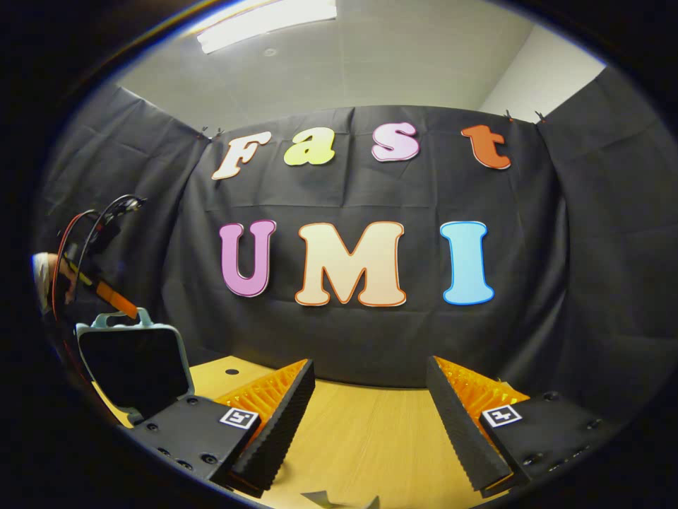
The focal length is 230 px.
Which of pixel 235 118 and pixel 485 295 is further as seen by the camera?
pixel 235 118

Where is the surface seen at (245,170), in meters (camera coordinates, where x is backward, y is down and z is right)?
(-1.001, -0.478, -0.487)

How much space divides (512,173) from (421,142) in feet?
1.36

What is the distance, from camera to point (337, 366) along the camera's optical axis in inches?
28.33

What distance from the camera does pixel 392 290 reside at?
69.8 centimetres

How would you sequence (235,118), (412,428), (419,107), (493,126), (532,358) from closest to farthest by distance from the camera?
(412,428)
(532,358)
(493,126)
(419,107)
(235,118)

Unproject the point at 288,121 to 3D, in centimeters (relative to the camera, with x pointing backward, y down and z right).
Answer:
(-103.5, -82.9, -31.3)

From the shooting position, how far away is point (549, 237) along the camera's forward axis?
1.907 feet

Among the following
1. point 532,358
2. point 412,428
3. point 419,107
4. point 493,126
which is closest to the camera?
point 412,428

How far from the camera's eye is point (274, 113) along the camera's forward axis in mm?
2187

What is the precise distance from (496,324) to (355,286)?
51.3 centimetres

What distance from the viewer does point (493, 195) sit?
673 mm

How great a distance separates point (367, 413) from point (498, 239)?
788 millimetres

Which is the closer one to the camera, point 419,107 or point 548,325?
point 548,325

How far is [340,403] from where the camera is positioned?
23.06 inches

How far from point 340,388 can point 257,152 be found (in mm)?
1271

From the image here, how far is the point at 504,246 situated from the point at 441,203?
0.29 meters

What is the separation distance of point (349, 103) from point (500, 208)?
221.7 centimetres

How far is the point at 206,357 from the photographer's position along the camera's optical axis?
34.83 inches

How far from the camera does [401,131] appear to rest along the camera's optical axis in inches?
32.83

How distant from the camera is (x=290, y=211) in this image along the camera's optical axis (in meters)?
0.86

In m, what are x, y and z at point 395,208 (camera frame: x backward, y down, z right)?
(-0.765, -0.187, 0.198)

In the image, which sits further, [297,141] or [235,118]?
[235,118]
